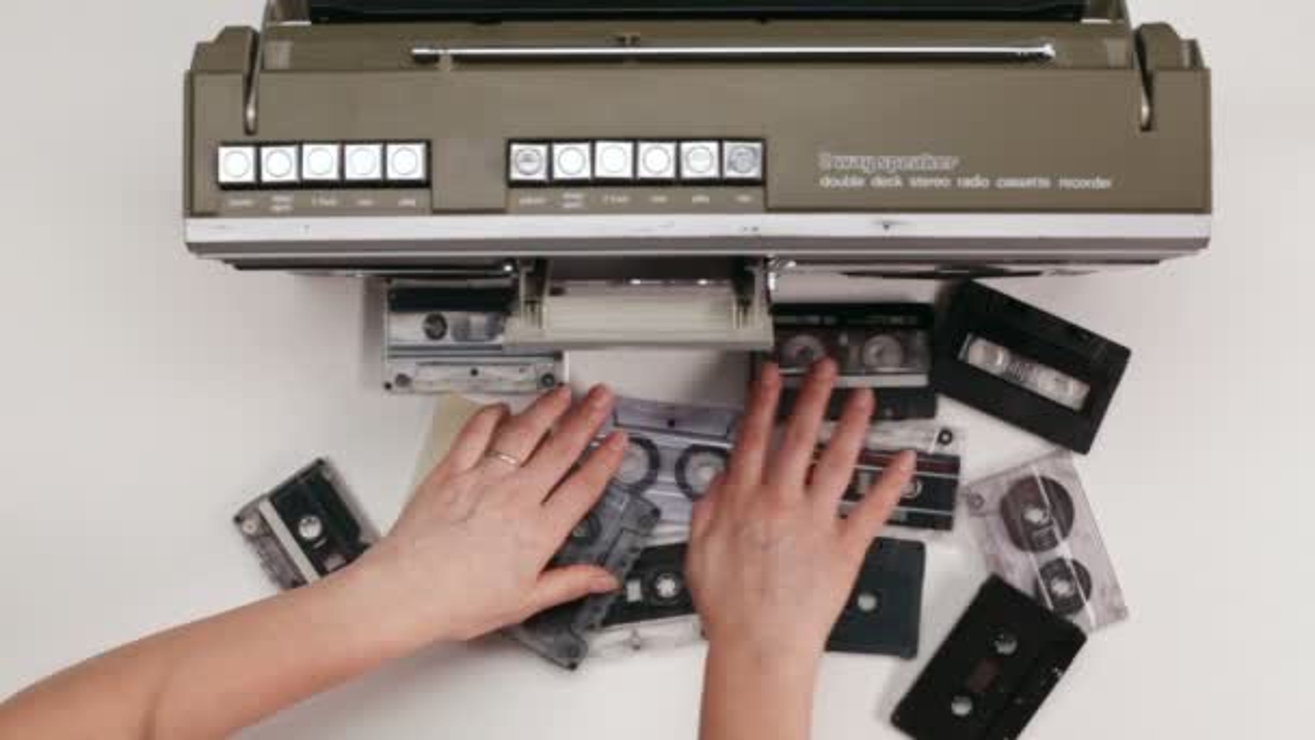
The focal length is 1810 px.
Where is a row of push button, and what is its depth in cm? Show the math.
Pixel: (634, 161)
Opposite edges: (509, 161), (762, 161)
Size in pixels = 762 - 509 = 253 px
True size ≈ 11.3 cm
Depth = focal length * true size / size in pixels = 1810 * 11.3 / 253 = 80.8 cm
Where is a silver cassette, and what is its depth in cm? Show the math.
Pixel: (591, 548)
Opposite edges: (543, 656), (634, 496)
Size in pixels = sqrt((634 - 543)^2 + (656 - 496)^2) = 184 px
True size ≈ 10.0 cm
Depth = focal length * true size / size in pixels = 1810 * 10.0 / 184 = 98.4 cm
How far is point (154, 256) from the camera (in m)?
1.002
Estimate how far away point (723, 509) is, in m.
0.940
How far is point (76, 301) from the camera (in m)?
1.001
